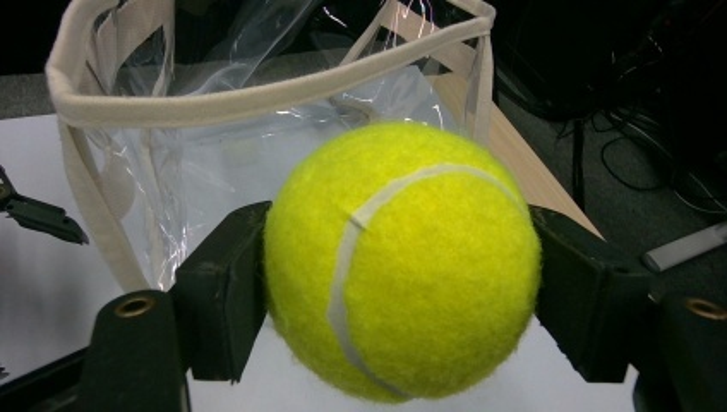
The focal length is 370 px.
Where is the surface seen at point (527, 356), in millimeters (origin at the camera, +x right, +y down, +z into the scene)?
(137, 125, 309)

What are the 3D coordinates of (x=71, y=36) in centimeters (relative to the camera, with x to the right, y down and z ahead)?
(-10.0, -5.8, 12.6)

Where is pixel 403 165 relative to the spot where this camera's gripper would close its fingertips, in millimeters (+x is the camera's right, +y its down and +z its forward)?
(-2, -13, -53)

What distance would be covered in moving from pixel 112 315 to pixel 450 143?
0.062 meters

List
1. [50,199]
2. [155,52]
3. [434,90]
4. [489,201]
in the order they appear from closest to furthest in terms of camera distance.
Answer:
[489,201], [155,52], [50,199], [434,90]

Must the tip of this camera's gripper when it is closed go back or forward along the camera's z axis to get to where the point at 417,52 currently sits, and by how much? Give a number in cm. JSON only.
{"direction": "forward", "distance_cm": 7.1}

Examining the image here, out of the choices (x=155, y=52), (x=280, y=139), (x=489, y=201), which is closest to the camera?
(x=489, y=201)

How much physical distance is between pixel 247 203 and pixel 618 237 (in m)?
1.322

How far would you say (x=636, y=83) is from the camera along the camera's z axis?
61.71 inches

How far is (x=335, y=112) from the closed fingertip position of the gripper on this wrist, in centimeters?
33.3

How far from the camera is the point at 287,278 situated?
0.199 feet

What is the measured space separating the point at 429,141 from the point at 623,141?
1819 millimetres

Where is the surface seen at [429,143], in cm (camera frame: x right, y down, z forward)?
(1.1, -1.1, 6.3)

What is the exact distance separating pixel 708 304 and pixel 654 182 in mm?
1721

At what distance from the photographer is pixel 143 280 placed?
17.7cm

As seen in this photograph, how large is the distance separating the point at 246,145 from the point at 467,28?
0.249m

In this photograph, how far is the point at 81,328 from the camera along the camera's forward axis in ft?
0.869

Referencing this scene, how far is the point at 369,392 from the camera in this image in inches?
2.46

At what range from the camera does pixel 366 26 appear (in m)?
0.367

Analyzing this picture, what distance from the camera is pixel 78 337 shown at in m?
0.262

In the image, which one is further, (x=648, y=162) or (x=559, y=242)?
(x=648, y=162)

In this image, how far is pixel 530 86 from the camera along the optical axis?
154.5 cm

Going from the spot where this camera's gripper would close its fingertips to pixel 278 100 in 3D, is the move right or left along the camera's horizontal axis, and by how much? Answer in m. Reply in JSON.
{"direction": "left", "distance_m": 0.038}

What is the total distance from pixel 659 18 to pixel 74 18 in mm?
1837

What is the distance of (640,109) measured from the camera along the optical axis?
1660 mm
